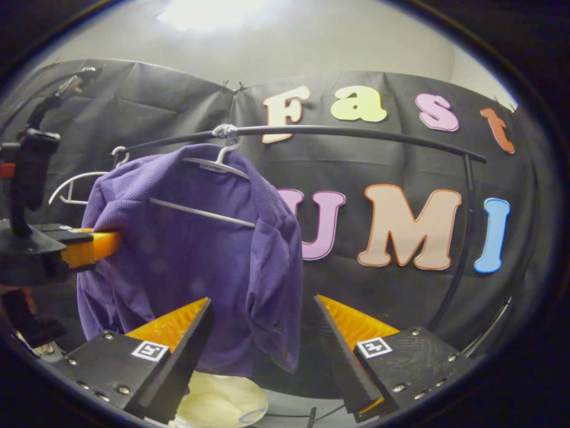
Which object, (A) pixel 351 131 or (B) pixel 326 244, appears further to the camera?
(B) pixel 326 244

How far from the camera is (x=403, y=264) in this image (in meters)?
0.564

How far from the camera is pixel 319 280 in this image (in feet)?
2.328

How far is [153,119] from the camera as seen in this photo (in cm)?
67.8

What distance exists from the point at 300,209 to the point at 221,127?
1.662ft

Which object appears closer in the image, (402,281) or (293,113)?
(402,281)

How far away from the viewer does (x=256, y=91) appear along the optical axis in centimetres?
102.7

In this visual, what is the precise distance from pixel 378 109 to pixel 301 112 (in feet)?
1.214

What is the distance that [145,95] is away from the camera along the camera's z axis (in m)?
0.603

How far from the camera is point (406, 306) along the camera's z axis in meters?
0.537

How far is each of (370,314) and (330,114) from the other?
3.083 ft

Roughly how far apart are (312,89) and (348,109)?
26.4cm

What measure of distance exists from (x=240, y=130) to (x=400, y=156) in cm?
56.6

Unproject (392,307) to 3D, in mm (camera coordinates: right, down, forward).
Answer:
(408, 378, 562)

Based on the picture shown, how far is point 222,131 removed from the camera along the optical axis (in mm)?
328

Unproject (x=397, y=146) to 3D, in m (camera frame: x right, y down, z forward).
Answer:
(0.424, -0.280, 0.597)

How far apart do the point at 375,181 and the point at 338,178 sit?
0.458 feet

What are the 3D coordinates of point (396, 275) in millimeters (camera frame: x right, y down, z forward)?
(400, 238, 576)

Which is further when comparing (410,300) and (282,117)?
(282,117)

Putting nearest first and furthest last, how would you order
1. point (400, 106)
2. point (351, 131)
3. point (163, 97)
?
point (351, 131)
point (400, 106)
point (163, 97)

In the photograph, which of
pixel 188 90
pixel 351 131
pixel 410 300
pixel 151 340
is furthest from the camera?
pixel 188 90

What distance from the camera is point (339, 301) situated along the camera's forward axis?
0.659m

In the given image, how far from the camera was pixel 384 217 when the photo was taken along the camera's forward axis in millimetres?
591
